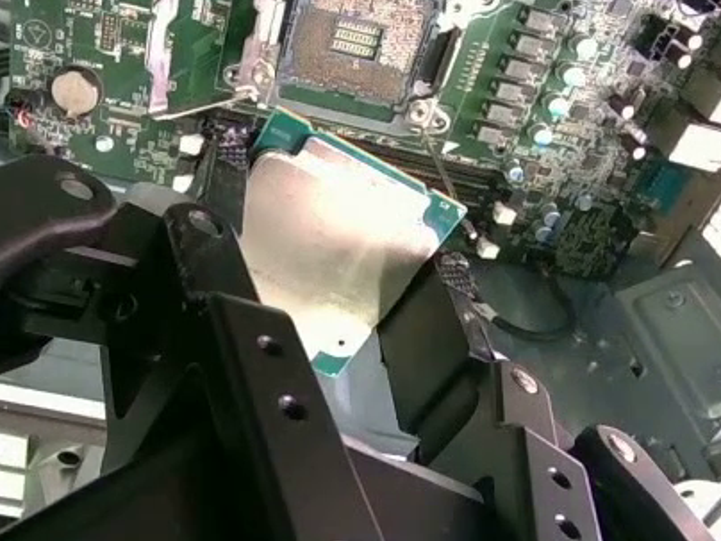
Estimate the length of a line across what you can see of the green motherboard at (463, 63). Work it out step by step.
Actual size ≈ 29.8 cm
Edges: (13, 63), (711, 63)
Apparent size = 711 - 13 = 698 px
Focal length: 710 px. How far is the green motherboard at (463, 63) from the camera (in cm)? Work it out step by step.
Distance from the camera = focal length * actual size / apparent size = 710 * 29.8 / 698 = 30.3 cm
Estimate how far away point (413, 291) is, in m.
0.151
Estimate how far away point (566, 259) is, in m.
0.357
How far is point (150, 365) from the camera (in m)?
0.105
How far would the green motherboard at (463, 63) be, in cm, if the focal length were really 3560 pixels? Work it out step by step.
Distance from the camera = focal length * actual size / apparent size = 3560 * 29.8 / 698 = 152.0 cm
